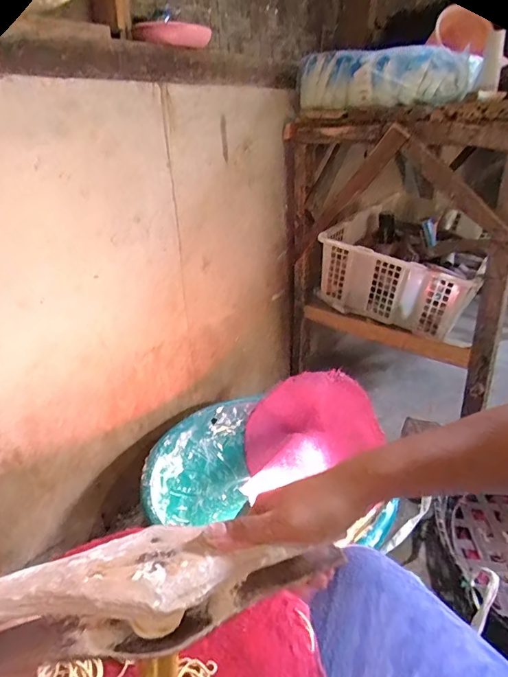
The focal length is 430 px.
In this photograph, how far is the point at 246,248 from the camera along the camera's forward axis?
1.00m

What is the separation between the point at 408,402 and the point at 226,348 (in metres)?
0.62

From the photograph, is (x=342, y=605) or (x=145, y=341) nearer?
(x=342, y=605)

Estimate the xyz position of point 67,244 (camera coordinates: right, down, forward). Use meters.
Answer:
(-0.290, -0.146, 0.674)

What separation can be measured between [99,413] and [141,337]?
0.16 metres

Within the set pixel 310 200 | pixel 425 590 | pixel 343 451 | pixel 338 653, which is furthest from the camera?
pixel 310 200

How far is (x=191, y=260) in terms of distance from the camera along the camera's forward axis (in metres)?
0.88

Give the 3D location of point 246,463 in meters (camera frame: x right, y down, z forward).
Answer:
(-0.016, 0.280, 0.973)

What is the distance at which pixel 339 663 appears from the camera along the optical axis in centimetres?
42.2

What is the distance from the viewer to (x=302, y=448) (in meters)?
0.92

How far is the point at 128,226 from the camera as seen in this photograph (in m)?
0.74

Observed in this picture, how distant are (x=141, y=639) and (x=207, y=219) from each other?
28.73 inches

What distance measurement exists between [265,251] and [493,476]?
81.4 cm

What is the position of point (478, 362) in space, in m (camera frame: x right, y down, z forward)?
(0.494, 0.052, 0.952)

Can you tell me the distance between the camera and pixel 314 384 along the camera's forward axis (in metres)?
0.93

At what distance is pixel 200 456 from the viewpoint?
0.92 metres

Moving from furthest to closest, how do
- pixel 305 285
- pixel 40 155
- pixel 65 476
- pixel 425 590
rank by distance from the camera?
pixel 305 285 → pixel 65 476 → pixel 40 155 → pixel 425 590

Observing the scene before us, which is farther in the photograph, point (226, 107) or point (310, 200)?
point (310, 200)

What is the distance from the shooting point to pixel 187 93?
75.5 centimetres

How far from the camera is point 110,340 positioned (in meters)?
0.78

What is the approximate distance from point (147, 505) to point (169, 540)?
1.345ft

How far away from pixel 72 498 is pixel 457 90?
1.00m

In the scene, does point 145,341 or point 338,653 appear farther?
point 145,341
